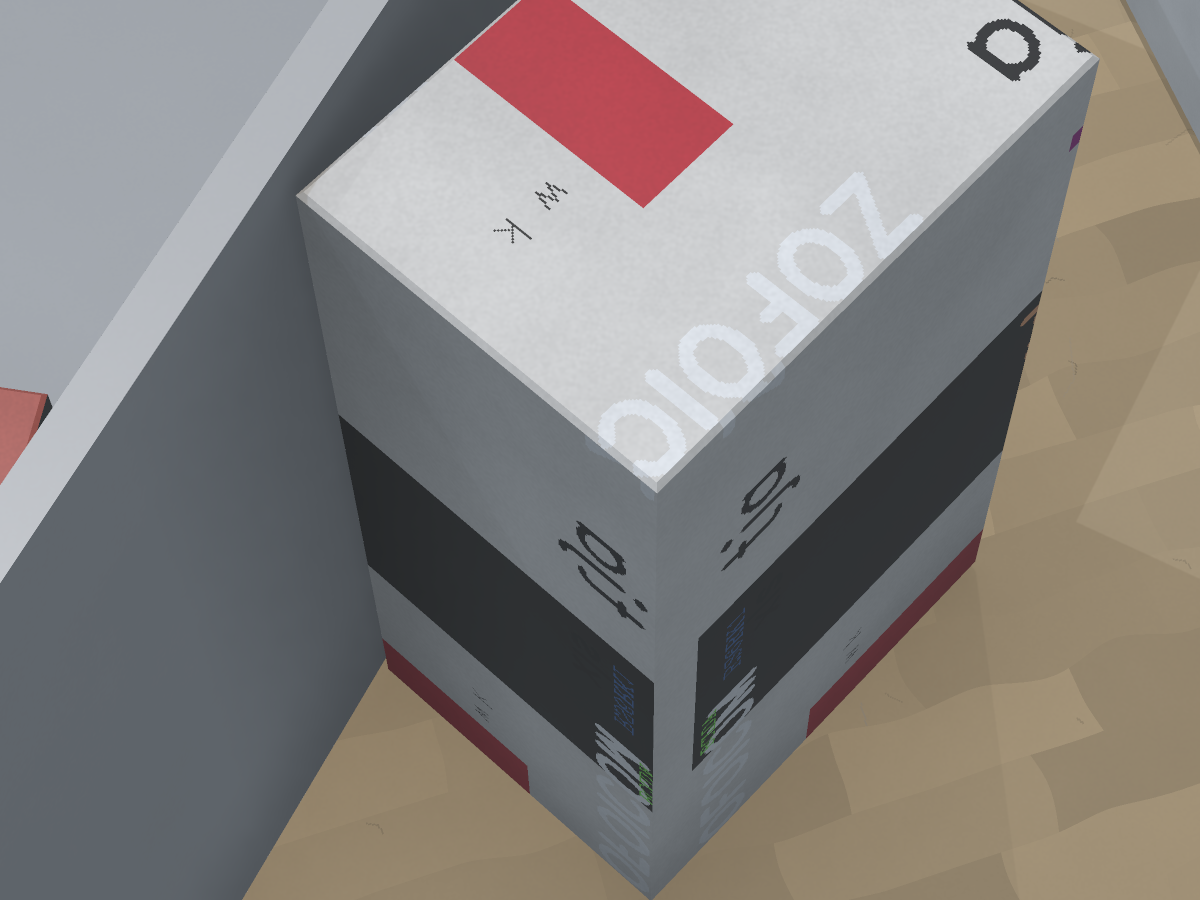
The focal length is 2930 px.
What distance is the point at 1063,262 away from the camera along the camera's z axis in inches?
22.45

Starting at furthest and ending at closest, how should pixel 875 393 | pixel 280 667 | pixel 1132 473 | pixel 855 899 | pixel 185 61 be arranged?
pixel 185 61 → pixel 1132 473 → pixel 855 899 → pixel 280 667 → pixel 875 393

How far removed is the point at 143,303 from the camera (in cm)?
37.3

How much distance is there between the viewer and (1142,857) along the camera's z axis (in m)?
0.516

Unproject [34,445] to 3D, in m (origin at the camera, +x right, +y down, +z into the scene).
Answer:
(-0.070, -0.001, 0.364)

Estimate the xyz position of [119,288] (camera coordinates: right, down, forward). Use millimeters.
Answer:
(-93, -31, 566)

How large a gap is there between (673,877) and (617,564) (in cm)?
13.1

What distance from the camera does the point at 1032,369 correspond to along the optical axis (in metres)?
0.560

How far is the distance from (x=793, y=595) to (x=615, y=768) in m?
0.043

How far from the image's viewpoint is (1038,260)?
0.438m

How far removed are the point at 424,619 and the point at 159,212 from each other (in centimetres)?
12.6

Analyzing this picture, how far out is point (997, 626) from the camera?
0.536m

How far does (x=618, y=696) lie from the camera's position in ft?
1.444

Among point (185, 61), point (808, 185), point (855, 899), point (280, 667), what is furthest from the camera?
point (185, 61)

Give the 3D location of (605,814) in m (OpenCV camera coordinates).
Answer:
(0.001, 0.061, 0.493)

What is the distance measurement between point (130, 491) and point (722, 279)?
0.082 metres

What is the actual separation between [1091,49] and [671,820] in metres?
0.198

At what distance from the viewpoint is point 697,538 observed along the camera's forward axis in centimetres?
39.3

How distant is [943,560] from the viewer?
519 millimetres

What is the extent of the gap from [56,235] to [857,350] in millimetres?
228

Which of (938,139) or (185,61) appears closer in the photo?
(938,139)

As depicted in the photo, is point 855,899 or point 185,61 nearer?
point 855,899
